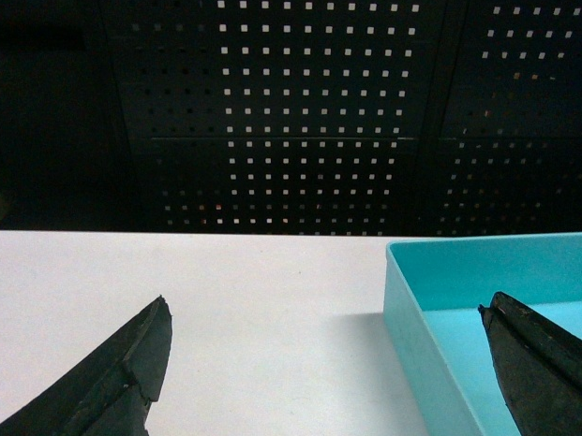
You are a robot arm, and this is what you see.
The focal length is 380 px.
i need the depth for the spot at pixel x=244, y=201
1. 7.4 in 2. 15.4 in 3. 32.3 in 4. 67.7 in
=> 3
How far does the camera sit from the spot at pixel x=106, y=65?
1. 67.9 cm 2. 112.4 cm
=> 1
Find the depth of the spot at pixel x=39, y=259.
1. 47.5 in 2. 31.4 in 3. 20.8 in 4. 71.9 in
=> 3
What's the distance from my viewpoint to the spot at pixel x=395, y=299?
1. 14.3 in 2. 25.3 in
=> 1
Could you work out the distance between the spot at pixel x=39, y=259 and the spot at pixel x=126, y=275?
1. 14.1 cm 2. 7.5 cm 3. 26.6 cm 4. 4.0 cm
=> 1
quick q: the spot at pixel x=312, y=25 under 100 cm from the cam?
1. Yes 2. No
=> 1
